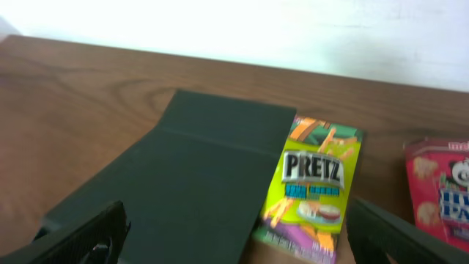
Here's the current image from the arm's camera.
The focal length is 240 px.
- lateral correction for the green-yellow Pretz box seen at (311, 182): right
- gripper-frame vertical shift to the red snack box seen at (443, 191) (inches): down by 2.4
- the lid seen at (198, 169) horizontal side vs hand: left
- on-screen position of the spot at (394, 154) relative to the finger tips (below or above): above
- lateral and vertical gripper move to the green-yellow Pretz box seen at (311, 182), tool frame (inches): right by 3.2, down by 3.2
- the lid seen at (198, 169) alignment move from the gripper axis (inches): left by 1.7, down by 3.5
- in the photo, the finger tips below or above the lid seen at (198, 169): below
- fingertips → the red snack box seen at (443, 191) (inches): 8.5
